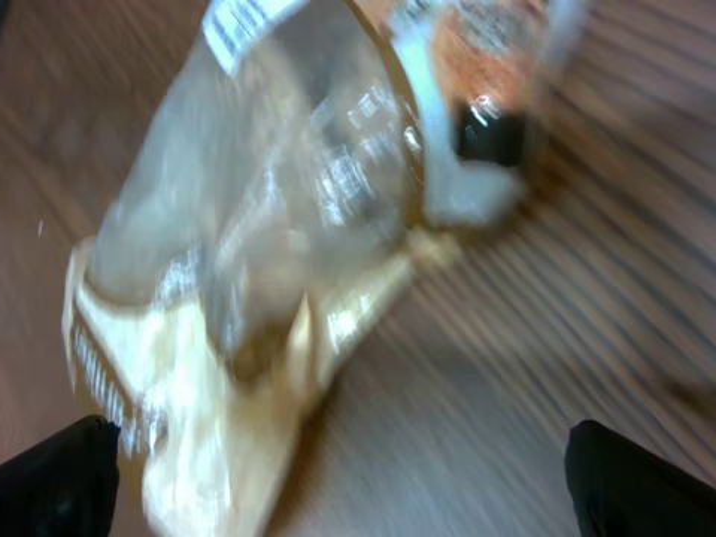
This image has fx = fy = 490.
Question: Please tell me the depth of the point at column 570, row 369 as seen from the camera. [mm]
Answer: 122 mm

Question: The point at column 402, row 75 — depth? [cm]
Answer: 10.5 cm

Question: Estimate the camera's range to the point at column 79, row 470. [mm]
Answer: 84 mm

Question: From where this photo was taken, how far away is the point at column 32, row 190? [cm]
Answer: 24.9 cm

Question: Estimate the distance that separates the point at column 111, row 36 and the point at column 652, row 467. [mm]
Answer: 247 mm

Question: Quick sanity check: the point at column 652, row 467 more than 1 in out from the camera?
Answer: yes

